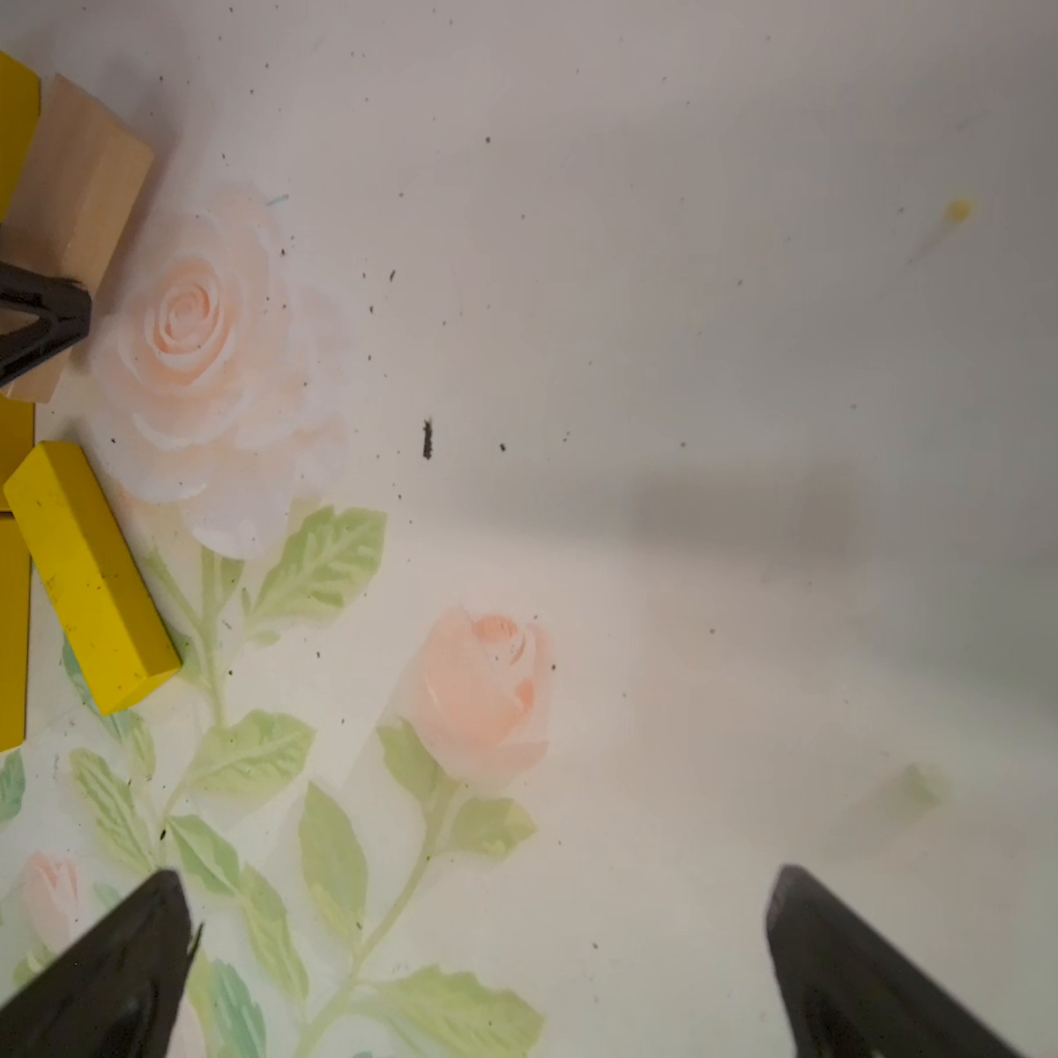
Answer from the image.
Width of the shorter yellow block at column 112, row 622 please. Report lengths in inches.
1.3 in
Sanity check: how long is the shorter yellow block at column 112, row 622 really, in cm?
9.4 cm
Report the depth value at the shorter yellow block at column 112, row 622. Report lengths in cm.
20.7 cm
